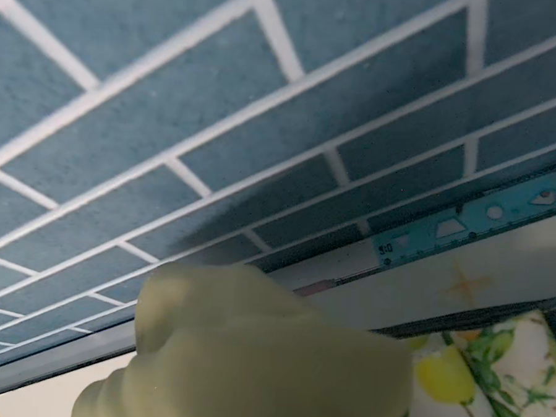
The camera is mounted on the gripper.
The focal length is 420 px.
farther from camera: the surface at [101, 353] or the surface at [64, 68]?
surface at [101, 353]

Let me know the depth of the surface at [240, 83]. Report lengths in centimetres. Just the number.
16

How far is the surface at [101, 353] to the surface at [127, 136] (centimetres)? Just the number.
22

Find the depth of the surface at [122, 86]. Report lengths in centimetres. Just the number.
15

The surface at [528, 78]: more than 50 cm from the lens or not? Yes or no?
No.

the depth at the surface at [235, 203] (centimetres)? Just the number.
23

